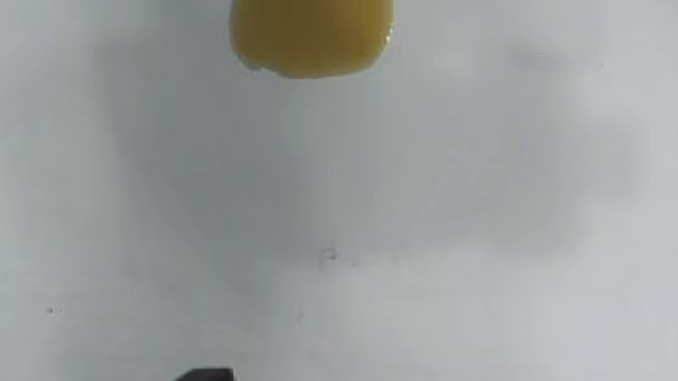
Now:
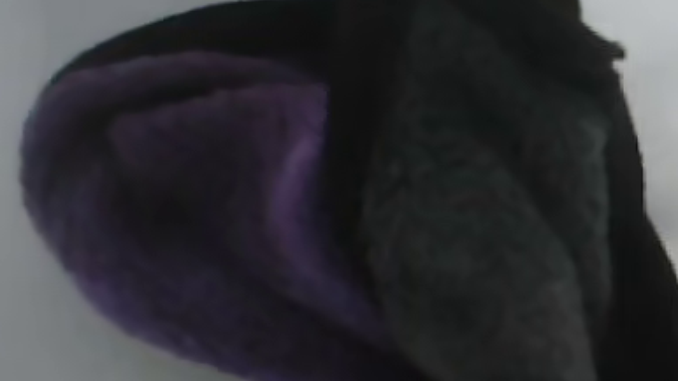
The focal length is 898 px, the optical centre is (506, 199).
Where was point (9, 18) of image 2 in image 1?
out of view
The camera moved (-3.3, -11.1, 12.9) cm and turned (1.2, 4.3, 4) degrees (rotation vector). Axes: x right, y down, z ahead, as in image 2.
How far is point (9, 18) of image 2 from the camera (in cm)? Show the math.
Same point in image 1: out of view, so can't triangulate
Depth ≈ 14.3 cm
